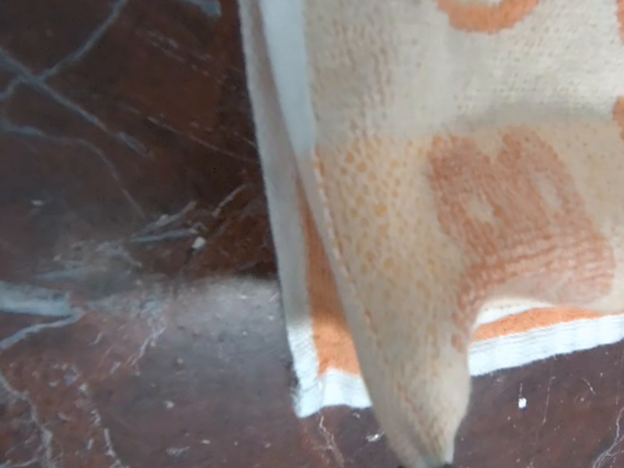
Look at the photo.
<question>Order point <138, 120> and point <475, 428> by distance to the camera: which is closest?</question>
<answer>point <138, 120></answer>
<question>Depth to point <289, 245>, please. Use cm.</question>
<answer>roughly 11.0 centimeters</answer>
<question>Estimate how far point <475, 428> lies from point <455, 193> in the physical scene. Use cm.</question>
<answer>roughly 9.9 centimeters</answer>
<question>what is distance between point <138, 120> and point <502, 133>
Use cm.</question>
<answer>roughly 7.6 centimeters</answer>
<question>depth from camera for point <390, 111>
Use cm.</question>
<answer>roughly 9.4 centimeters</answer>
<question>At what distance from the camera does point <65, 65> appear (cm)?</question>
<answer>roughly 9.3 centimeters</answer>
